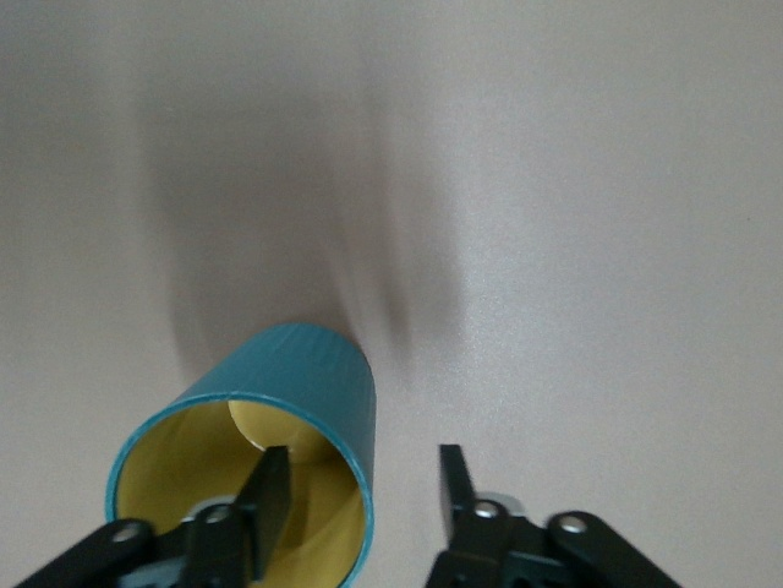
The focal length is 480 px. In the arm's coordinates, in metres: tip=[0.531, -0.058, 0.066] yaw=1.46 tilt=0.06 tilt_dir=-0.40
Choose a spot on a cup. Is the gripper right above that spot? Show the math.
Cup: at (307, 381)
Spot straight below the gripper: (363, 468)
Gap right in the picture ≈ -0.018 m
Gap up in the picture ≈ 0.031 m
Picture right, in the arm's axes = (cos(yaw), sin(yaw)) = (cos(1.46), sin(1.46)) = (0.111, 0.994)
Picture up, in the arm's axes = (-sin(yaw), cos(yaw)) = (-0.994, 0.111)
Move = gap right × picture right + gap up × picture up = -0.018 × (0.111, 0.994) + 0.031 × (-0.994, 0.111) = (-0.033, -0.014) m
Target = tip + move = (0.531, -0.058) + (-0.033, -0.014) = (0.498, -0.072) m
Length of the move = √((-0.033)² + (-0.014)²) = 0.036 m
Lined up (within 0.02 m)? 0.036 ≥ 0.02, so no
